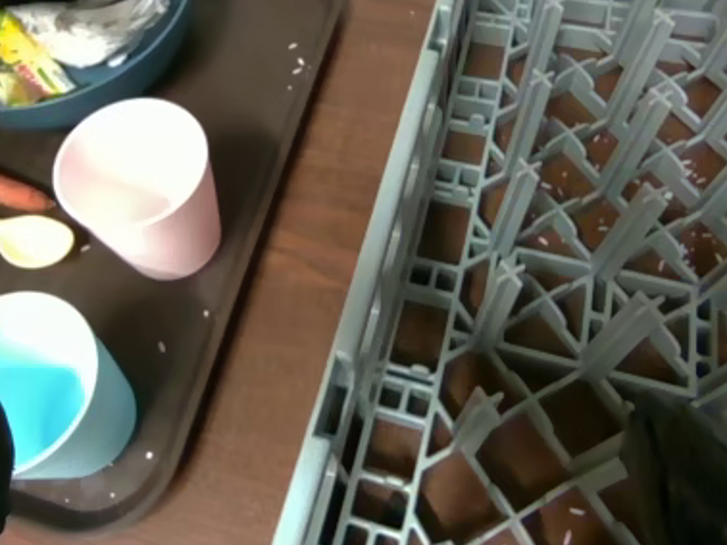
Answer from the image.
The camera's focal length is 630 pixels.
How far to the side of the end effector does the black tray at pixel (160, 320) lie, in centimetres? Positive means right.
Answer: -8.3
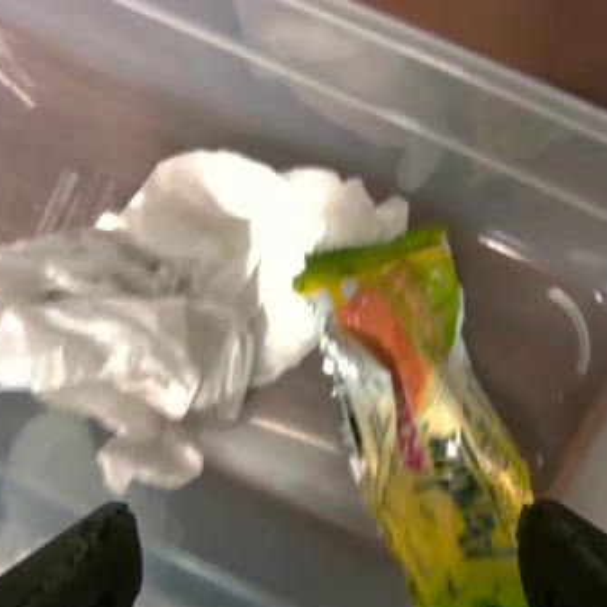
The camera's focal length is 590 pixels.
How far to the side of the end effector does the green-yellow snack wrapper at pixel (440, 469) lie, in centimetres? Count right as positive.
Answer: 3.5
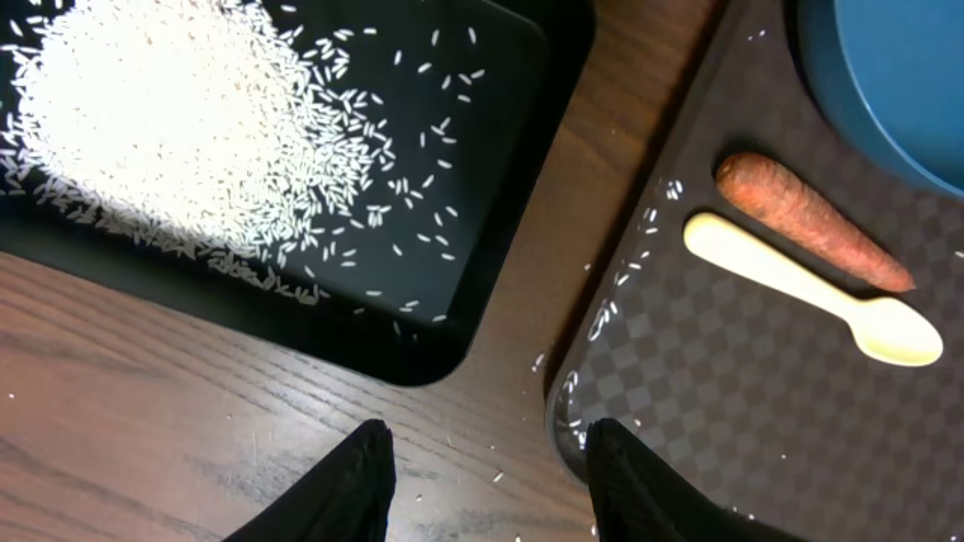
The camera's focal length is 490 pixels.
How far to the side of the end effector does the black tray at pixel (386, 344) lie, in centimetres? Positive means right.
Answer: -4.8
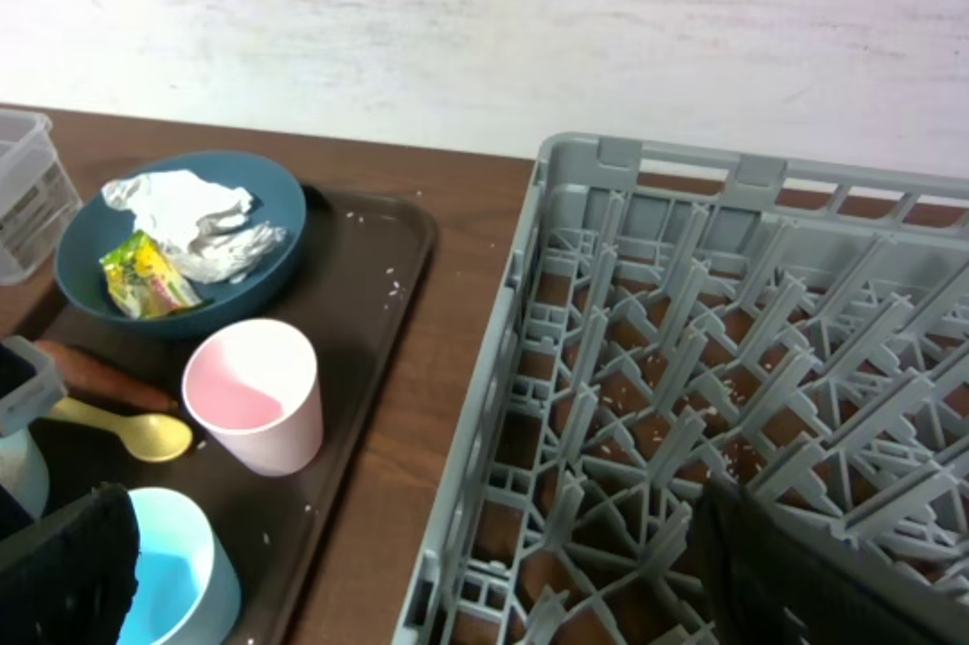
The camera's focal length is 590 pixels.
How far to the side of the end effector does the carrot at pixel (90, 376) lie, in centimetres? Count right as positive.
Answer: -22.5
